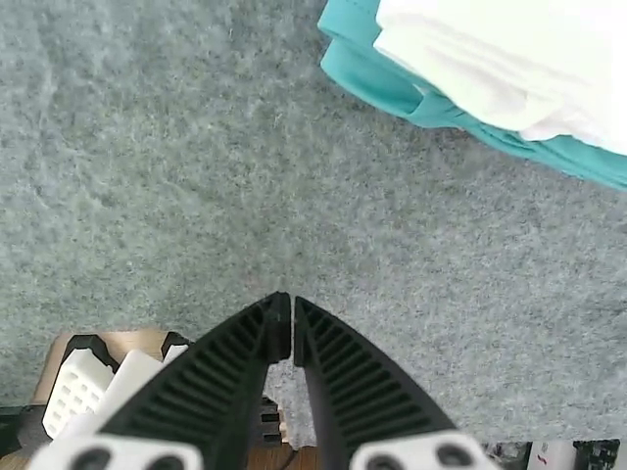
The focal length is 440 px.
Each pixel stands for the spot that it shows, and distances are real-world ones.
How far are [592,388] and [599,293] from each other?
0.069 meters

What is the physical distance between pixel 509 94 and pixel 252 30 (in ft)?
0.352

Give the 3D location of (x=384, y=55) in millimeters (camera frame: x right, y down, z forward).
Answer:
(21, -61, 149)

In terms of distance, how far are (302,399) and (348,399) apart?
0.631 feet

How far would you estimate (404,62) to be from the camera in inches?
5.73

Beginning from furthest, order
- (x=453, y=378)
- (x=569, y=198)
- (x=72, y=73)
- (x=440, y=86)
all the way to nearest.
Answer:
(x=453, y=378) → (x=569, y=198) → (x=72, y=73) → (x=440, y=86)

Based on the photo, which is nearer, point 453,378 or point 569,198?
point 569,198

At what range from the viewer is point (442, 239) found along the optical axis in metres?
0.226

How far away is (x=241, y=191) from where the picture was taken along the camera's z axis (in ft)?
0.704

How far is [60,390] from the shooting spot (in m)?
0.244

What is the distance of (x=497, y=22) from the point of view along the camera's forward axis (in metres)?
0.129

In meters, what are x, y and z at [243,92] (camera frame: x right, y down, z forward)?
(-0.035, -0.063, 0.196)

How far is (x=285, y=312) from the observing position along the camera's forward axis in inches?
4.88

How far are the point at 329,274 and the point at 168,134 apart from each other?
10.5 centimetres

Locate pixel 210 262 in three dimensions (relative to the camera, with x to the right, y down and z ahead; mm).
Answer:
(-59, 14, 231)

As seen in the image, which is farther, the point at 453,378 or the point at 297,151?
the point at 453,378

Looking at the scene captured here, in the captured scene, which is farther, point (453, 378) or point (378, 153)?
point (453, 378)

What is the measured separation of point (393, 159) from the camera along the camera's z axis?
209mm

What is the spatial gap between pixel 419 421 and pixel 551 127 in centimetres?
11.8

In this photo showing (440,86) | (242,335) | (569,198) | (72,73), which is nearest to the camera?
(242,335)

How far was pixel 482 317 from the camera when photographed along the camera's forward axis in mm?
246

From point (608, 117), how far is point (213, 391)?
14.5 cm

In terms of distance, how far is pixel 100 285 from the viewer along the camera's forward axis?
0.775 feet
